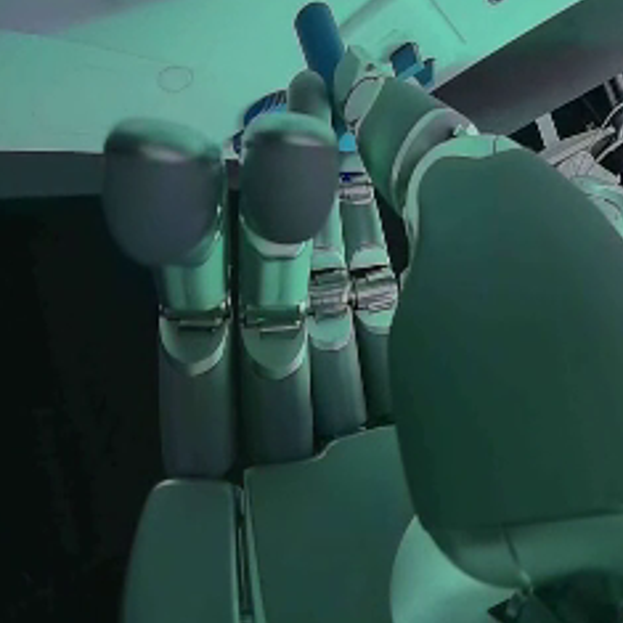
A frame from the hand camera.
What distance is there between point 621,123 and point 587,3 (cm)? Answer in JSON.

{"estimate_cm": 114.9}

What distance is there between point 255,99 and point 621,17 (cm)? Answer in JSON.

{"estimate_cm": 43.3}

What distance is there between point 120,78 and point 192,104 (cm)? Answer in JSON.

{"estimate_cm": 6.1}

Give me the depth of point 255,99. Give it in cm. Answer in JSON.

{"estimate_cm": 25.7}

